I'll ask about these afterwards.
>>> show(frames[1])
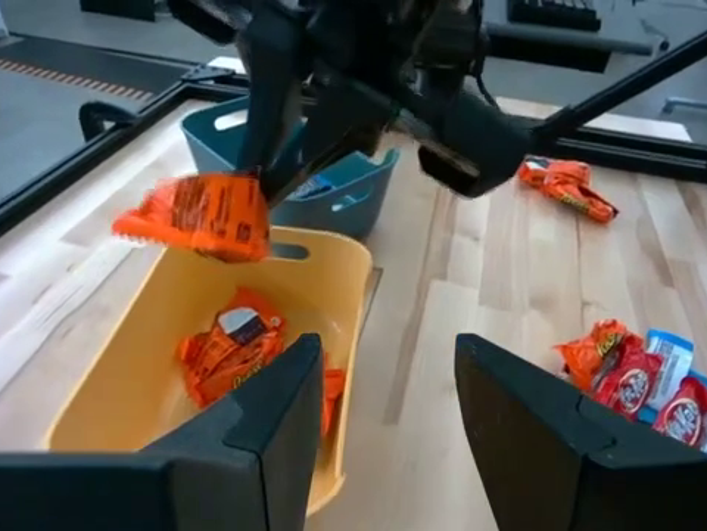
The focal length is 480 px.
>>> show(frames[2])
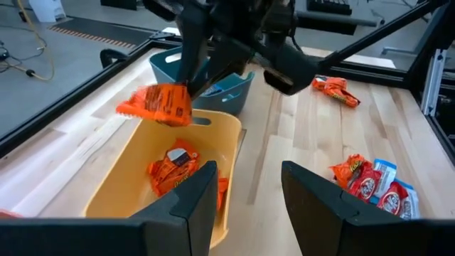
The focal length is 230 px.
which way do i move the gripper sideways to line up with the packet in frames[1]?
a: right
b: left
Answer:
b
